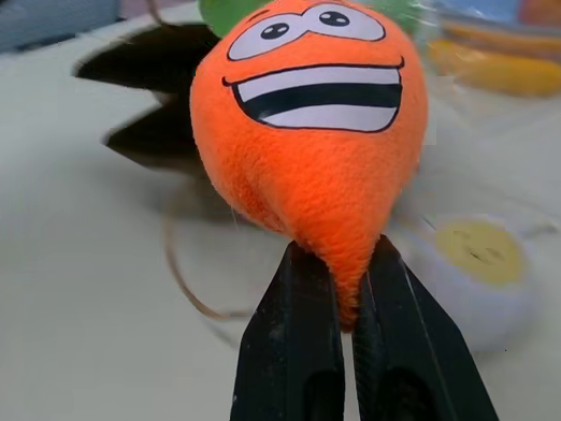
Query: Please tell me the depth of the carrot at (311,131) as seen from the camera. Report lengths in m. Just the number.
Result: 0.09
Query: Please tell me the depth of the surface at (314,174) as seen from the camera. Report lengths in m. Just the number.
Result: 0.08
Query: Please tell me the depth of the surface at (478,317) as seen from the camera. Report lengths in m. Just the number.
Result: 0.20
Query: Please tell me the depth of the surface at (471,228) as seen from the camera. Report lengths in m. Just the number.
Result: 0.22
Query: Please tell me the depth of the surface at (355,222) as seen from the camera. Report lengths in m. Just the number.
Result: 0.08
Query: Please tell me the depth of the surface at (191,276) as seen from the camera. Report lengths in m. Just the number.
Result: 0.27
